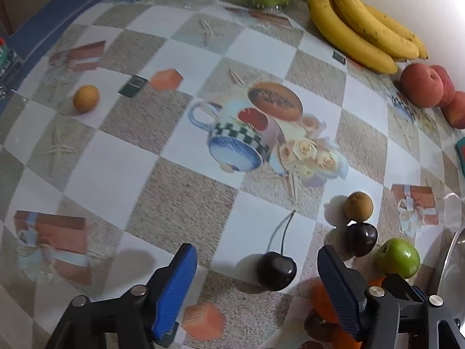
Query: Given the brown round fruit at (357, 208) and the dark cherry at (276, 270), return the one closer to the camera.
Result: The dark cherry
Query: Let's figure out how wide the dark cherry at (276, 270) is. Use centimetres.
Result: 2.7 centimetres
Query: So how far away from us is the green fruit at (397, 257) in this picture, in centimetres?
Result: 15.0 centimetres
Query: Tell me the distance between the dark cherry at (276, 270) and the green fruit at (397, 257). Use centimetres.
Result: 10.6 centimetres
